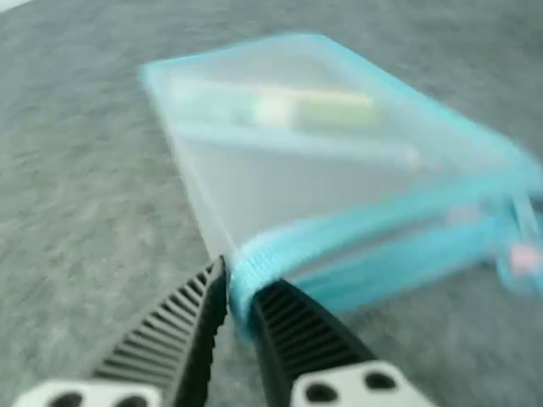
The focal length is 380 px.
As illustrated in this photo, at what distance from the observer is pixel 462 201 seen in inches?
5.98

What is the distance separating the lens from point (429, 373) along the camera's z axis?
0.16 metres

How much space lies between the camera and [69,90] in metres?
0.26

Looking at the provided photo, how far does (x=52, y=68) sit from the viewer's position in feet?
0.89

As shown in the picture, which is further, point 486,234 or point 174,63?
point 174,63

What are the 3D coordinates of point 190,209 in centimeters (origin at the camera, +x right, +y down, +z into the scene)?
(-4.2, 0.2, 20.2)

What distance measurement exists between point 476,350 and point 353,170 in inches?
3.66

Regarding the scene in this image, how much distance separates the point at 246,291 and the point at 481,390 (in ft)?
0.36

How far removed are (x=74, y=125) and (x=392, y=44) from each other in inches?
8.03

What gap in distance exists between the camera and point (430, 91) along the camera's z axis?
0.708 ft

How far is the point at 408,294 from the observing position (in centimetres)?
16.9

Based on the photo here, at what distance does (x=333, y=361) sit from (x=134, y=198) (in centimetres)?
16.0

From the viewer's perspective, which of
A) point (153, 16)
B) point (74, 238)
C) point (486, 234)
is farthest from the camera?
point (153, 16)

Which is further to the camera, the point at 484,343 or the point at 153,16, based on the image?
the point at 153,16

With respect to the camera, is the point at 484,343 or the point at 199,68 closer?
the point at 484,343

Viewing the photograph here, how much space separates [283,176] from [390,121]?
6.6 cm

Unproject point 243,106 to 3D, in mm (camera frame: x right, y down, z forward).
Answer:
(-15, -58, 221)

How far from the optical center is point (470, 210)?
0.15 metres

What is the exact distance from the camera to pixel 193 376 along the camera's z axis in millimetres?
82

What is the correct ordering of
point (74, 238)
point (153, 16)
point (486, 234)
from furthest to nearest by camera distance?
point (153, 16)
point (74, 238)
point (486, 234)

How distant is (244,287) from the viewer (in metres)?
0.11

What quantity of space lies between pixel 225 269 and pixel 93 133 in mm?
161

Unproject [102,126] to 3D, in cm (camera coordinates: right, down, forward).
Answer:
(-10.4, -4.9, 23.7)
